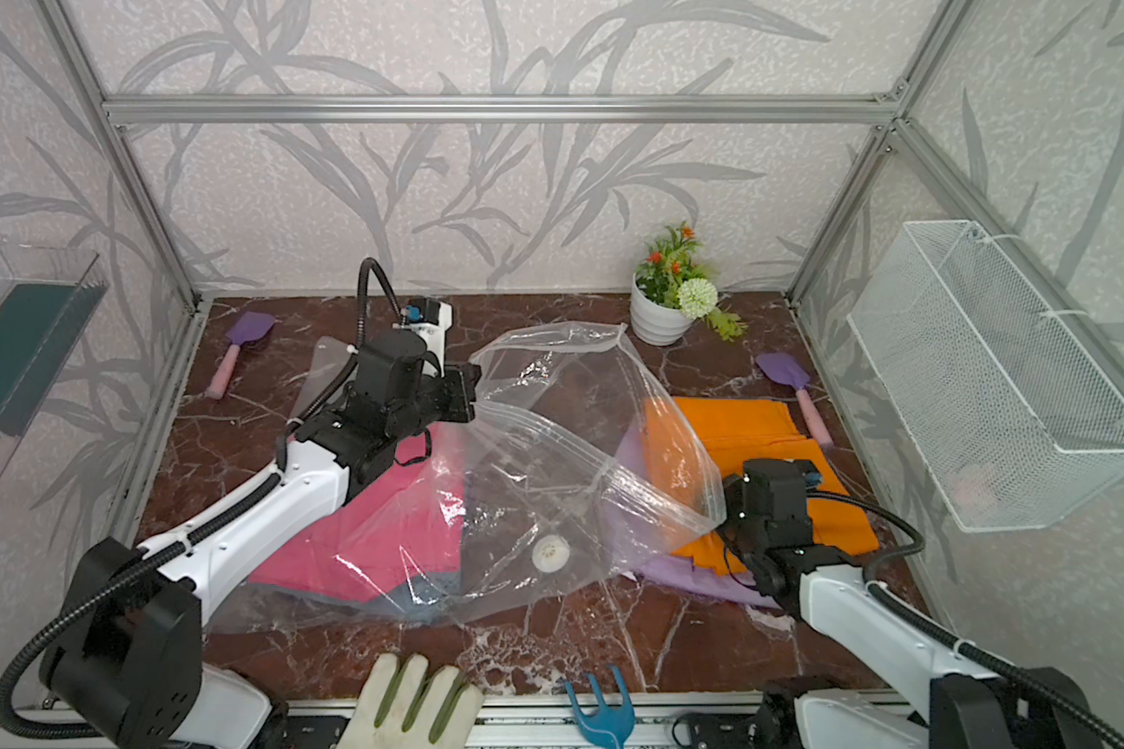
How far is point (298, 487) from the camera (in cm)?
54.4
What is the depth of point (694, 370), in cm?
111.9
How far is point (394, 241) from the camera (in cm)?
118.8
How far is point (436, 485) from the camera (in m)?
0.882
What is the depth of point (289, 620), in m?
0.849
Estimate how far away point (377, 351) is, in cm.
62.3
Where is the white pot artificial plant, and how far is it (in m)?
(671, 290), 1.039 m
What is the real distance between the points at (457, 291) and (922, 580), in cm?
88.2
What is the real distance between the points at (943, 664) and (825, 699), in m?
0.190
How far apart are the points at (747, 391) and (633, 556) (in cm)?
47.7
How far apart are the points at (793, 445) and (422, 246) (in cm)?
70.8
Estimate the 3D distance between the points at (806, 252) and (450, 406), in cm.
83.8
